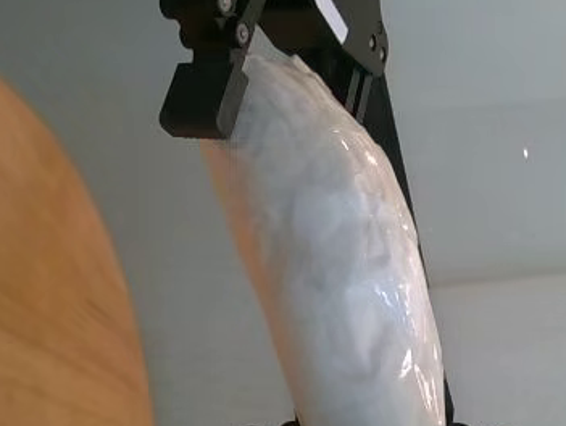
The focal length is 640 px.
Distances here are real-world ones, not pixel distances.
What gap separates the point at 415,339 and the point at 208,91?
0.08 meters

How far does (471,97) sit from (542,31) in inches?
9.62

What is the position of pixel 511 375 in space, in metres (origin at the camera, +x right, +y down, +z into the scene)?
(0.243, 0.172, 0.657)

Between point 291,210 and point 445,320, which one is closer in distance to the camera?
point 291,210

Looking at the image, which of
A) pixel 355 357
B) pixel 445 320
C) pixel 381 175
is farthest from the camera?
pixel 445 320

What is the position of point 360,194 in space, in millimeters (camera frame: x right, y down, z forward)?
(18, -4, 150)

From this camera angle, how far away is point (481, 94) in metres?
1.02

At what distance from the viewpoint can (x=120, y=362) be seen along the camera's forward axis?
555 millimetres

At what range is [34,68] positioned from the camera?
1.31 meters

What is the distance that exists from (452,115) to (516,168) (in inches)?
6.14

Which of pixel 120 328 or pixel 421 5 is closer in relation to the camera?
pixel 120 328

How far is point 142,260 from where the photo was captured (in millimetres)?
888

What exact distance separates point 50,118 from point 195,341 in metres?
0.60

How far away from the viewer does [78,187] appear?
0.51 m

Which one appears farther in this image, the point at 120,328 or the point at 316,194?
the point at 120,328

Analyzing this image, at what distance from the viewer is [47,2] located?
152.0 cm

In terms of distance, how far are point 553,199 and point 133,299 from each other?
574 millimetres

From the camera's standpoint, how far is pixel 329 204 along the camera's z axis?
148 millimetres

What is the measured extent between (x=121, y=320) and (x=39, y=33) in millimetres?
1053

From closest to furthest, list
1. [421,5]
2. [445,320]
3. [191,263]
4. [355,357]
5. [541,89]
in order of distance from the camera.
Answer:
[355,357] < [445,320] < [191,263] < [541,89] < [421,5]

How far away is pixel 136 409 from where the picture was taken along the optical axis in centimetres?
58.2

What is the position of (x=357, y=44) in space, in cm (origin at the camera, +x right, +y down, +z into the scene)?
(2.5, -5.7, 21.3)

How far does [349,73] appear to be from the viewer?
22.1cm
